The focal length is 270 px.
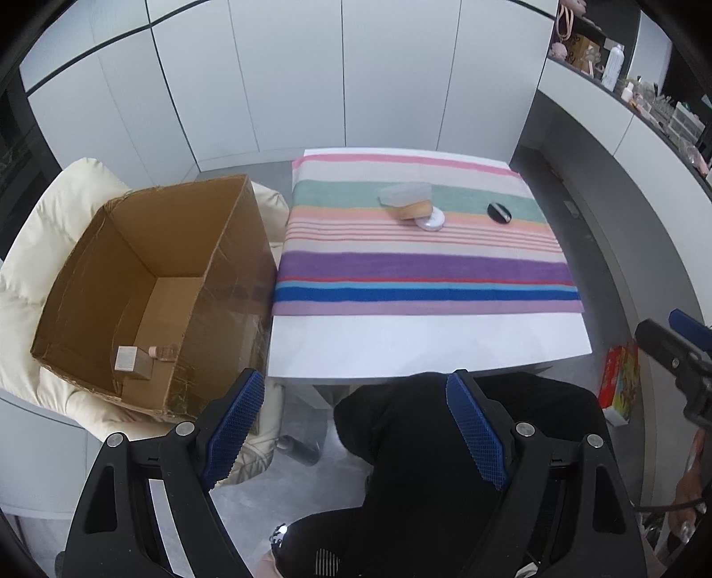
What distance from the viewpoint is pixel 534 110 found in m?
1.251

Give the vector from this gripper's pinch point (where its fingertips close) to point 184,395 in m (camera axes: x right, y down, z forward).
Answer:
(-0.133, 0.040, 0.046)

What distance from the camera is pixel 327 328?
14.78 inches

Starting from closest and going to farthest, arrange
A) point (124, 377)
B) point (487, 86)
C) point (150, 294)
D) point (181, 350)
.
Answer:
point (181, 350) → point (124, 377) → point (150, 294) → point (487, 86)

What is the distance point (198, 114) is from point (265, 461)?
1524 millimetres

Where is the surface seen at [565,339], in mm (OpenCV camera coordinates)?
(359, 63, 360)

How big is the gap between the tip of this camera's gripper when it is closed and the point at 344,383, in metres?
0.234

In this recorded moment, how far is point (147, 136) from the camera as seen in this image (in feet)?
2.657

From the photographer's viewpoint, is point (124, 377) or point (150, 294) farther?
point (150, 294)

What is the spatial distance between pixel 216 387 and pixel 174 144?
57.32 inches

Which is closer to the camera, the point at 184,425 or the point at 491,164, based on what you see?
the point at 184,425

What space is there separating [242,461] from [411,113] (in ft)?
4.534

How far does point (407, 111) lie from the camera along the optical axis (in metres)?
1.026

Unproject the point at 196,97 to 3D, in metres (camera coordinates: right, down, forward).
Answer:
(-0.782, -1.013, 0.898)

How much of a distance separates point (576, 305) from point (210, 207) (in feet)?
2.072

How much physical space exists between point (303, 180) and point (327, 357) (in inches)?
14.79

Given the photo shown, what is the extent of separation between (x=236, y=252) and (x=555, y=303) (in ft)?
1.649

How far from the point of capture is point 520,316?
0.381 metres

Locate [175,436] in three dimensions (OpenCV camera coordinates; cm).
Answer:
(-5.5, 4.1, 6.3)

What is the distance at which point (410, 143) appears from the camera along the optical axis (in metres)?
1.192

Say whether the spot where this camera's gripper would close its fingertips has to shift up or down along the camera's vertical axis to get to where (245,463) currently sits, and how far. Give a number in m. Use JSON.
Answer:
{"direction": "down", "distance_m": 0.178}

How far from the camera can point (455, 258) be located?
0.432 meters

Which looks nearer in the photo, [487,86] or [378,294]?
[378,294]

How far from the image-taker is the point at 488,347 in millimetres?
359

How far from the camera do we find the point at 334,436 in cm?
69.9

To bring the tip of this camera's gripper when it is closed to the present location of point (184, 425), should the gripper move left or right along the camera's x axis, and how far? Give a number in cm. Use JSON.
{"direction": "left", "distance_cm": 5.4}

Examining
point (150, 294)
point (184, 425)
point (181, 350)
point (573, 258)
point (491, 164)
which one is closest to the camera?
point (184, 425)
